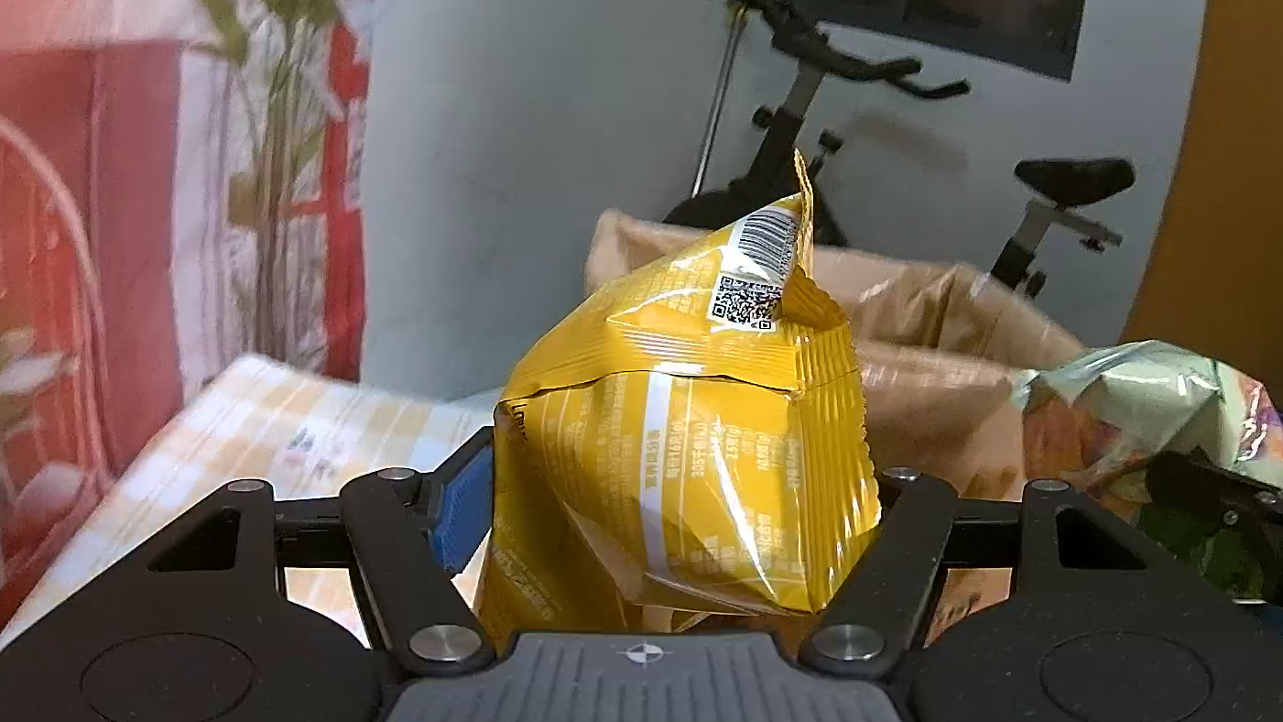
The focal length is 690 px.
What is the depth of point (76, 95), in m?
0.326
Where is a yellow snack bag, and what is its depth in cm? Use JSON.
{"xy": [684, 470], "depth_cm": 10.9}
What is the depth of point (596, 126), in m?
1.550
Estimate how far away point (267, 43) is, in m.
0.565
